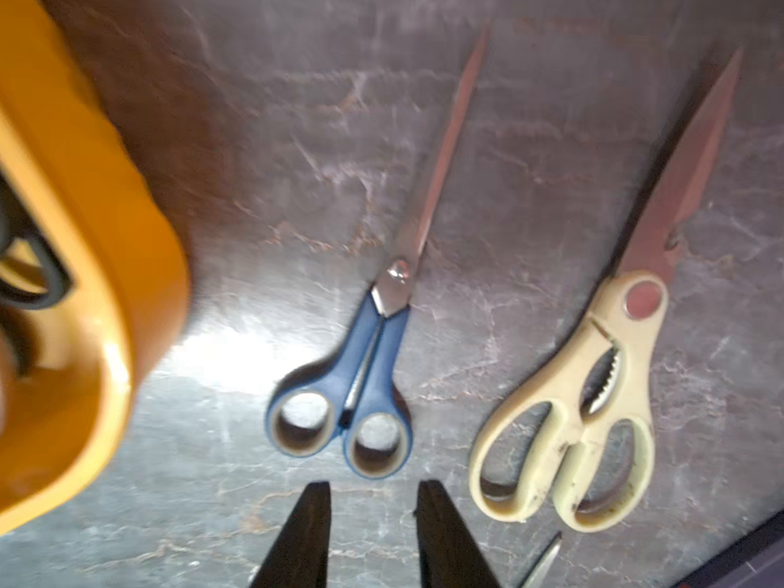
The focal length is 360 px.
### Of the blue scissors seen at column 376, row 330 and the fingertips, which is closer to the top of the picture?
The blue scissors seen at column 376, row 330 is closer to the top edge than the fingertips.

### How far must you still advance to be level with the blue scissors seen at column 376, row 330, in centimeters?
Looks like 6.6 cm.

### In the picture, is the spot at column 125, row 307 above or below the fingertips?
In the picture, the spot at column 125, row 307 is above the fingertips.

